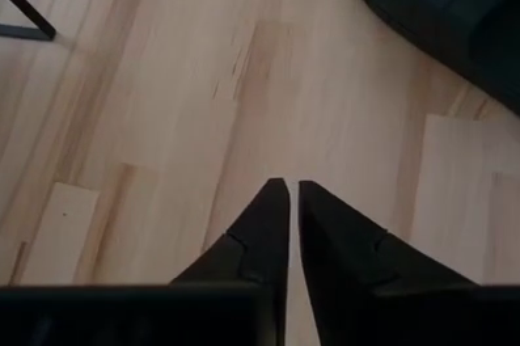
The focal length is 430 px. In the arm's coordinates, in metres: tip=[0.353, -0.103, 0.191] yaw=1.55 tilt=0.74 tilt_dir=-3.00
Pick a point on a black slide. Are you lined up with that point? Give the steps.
Black slide: pixel (518, 29)
Going straight down, the gripper lands at: (312, 262)
Error right in the image ≈ 0.146 m
Error up in the image ≈ 0.143 m
Image right, in the arm's axes = (cos(yaw), sin(yaw)) = (cos(1.55), sin(1.55)) = (0.021, 1.000)
Image up, in the arm's axes = (-sin(yaw), cos(yaw)) = (-1.000, 0.021)
Move = error right × image right + error up × image up = 0.146 × (0.021, 1.000) + 0.143 × (-1.000, 0.021) = (-0.140, 0.149) m
Target = tip + move = (0.353, -0.103) + (-0.140, 0.149) = (0.213, 0.046) m
Distance to move = √((-0.140)² + 0.149²) = 0.204 m
Lined up (within 0.02 m)? 0.204 ≥ 0.02, so no
